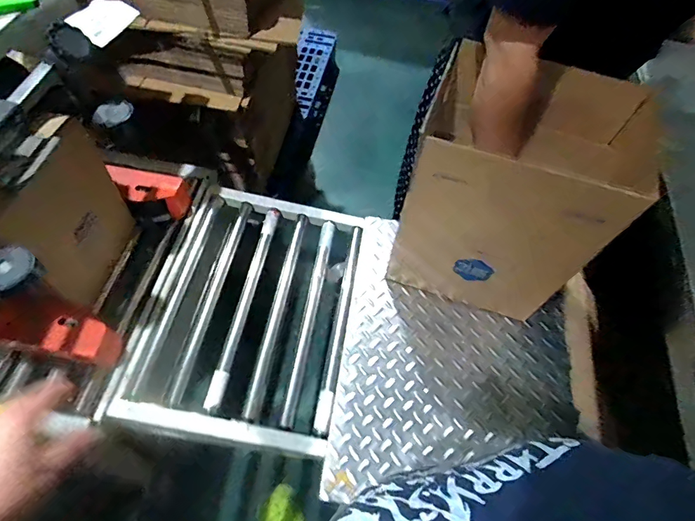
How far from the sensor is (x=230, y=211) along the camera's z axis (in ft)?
3.638

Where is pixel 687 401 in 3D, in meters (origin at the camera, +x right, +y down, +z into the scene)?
(0.454, 0.188, 0.572)

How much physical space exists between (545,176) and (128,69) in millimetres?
989

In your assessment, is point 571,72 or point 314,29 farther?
point 314,29

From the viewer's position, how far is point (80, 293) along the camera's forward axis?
2.699 ft

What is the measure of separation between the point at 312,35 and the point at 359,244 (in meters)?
1.404

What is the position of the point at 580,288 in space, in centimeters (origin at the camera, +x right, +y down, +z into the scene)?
(63.1, 7.5, 116.4)

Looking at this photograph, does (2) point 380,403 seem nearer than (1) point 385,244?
Yes

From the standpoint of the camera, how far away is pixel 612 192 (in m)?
0.623

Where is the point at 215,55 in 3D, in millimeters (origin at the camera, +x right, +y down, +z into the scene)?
(-303, -470, 986)

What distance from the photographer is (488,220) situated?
753 millimetres

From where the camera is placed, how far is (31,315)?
0.789m

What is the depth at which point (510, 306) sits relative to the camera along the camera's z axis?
964mm

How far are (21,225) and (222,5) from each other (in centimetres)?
58.0

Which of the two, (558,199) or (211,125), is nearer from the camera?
(558,199)

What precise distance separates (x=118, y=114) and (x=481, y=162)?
0.653 m

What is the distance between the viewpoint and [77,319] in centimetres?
81.2

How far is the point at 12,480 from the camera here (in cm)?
28.9

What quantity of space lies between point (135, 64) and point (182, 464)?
1050mm

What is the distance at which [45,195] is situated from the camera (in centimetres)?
76.4

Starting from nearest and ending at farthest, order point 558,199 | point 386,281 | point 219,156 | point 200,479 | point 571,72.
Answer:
point 558,199 → point 571,72 → point 386,281 → point 200,479 → point 219,156

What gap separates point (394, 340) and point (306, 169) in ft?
3.169

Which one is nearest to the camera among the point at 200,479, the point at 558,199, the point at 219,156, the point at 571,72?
the point at 558,199
